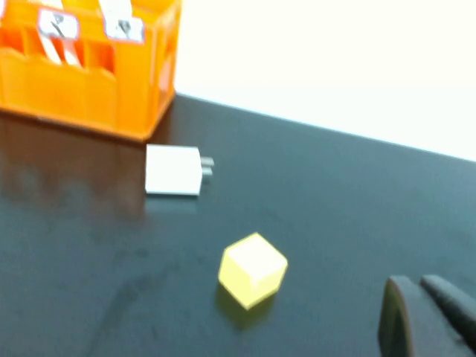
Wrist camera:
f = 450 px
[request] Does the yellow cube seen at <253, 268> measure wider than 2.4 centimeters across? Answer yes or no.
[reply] Yes
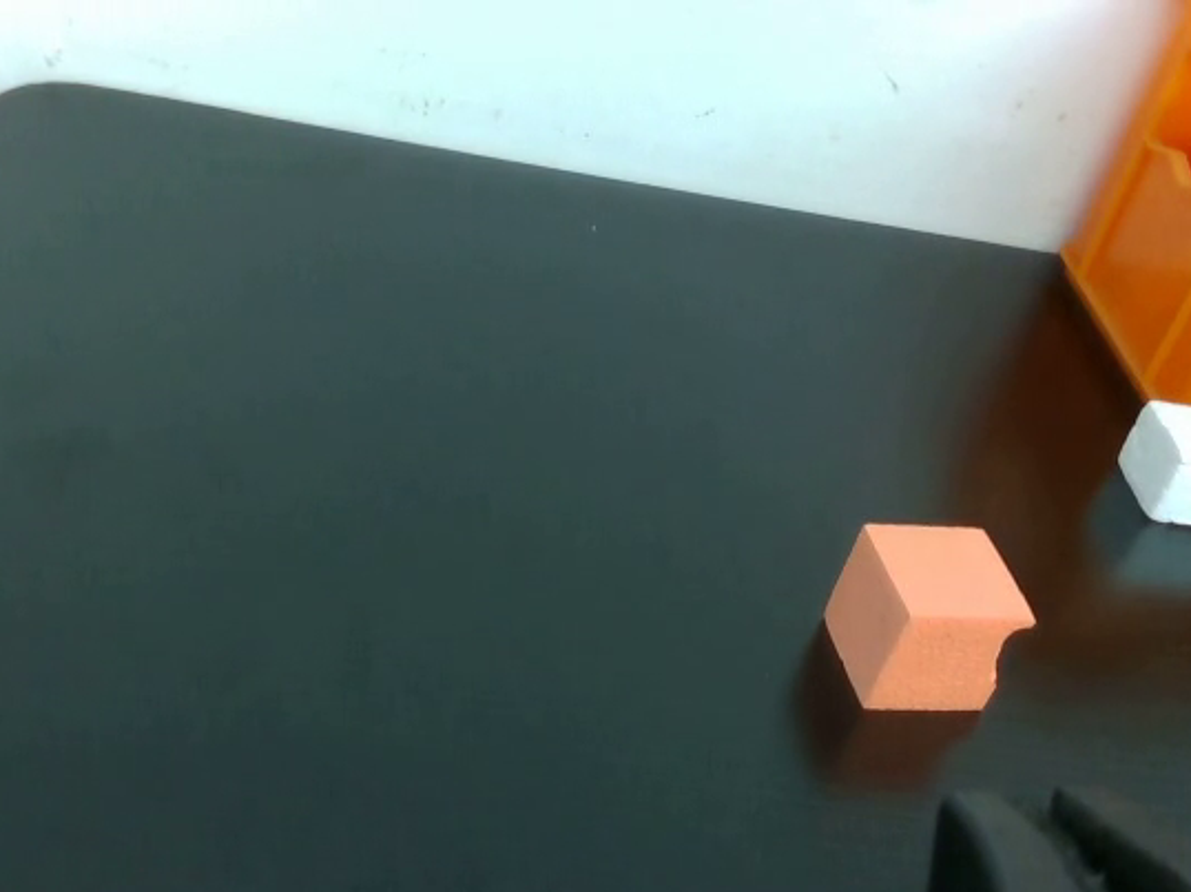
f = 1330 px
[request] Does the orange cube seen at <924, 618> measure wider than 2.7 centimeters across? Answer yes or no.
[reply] Yes
